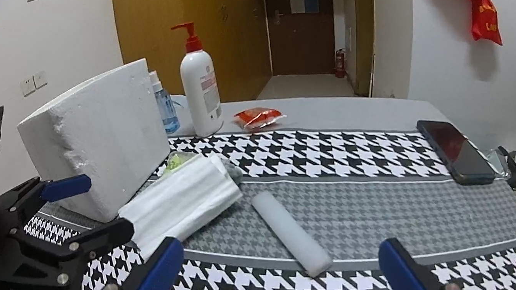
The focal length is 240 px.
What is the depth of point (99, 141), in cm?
21.3
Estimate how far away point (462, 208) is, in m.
0.204
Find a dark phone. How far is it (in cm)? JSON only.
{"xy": [455, 151], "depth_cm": 27.3}
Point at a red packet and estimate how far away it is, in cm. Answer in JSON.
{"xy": [258, 117], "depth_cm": 37.7}
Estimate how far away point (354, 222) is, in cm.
21.5
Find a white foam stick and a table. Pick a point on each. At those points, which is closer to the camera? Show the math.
White foam stick: pixel (291, 235), depth ≈ 19.8 cm
Table: pixel (318, 109), depth ≈ 44.1 cm
Comparison: 19.8 < 44.1
Closer: white foam stick
